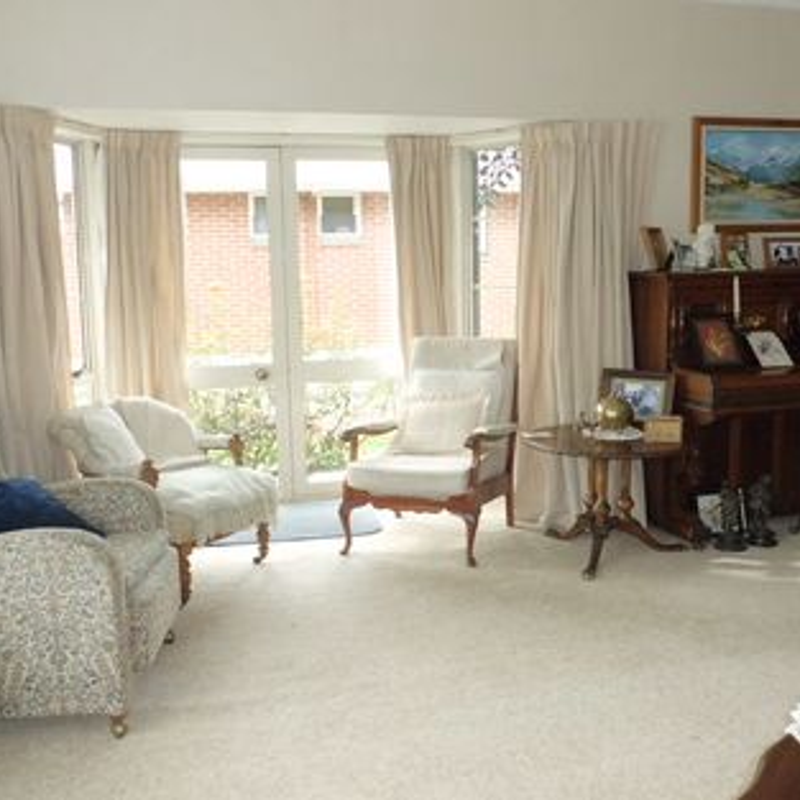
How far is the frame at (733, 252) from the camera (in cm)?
430.6
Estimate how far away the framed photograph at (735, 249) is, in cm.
430.6
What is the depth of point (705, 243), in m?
4.21
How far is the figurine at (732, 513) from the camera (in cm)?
411.4
